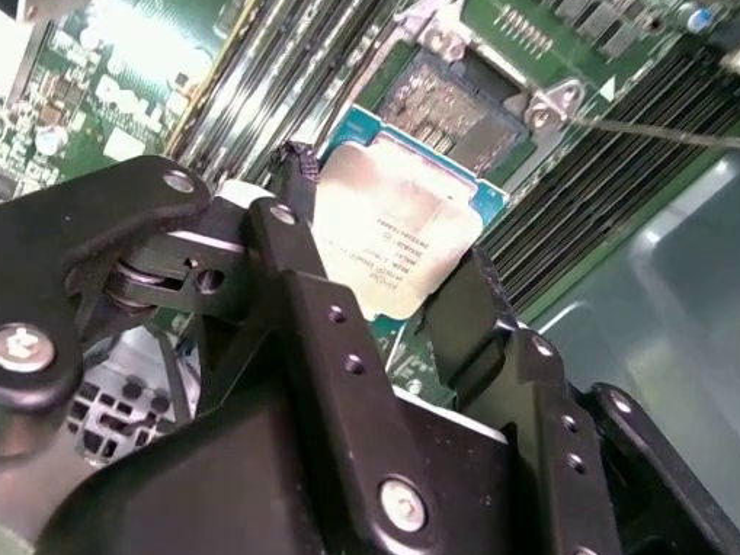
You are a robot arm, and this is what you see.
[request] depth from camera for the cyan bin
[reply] There isn't a cyan bin in this view.
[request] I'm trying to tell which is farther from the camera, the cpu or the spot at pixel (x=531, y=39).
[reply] The spot at pixel (x=531, y=39) is the more distant one.
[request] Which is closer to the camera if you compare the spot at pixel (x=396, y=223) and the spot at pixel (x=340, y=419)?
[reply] The nearer one is the spot at pixel (x=340, y=419).
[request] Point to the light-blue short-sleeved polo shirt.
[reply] I can't tell, because I don't see any light-blue short-sleeved polo shirt.
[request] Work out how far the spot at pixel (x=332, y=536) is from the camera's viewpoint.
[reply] 6.2 centimeters, roughly.
